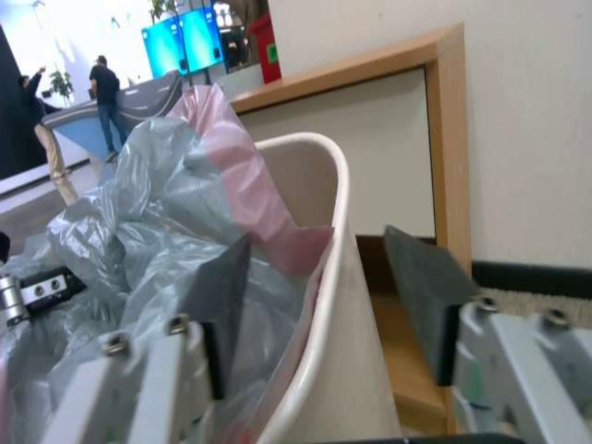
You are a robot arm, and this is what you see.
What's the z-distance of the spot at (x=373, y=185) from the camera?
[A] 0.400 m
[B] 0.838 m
A
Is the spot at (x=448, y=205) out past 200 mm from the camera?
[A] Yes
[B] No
A
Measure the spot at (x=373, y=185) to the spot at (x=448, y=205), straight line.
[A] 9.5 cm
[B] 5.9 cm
A
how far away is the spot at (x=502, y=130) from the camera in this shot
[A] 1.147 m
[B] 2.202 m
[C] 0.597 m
C
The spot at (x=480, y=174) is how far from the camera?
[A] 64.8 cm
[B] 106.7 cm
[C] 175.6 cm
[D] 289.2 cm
A
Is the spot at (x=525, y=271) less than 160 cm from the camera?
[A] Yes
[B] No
A
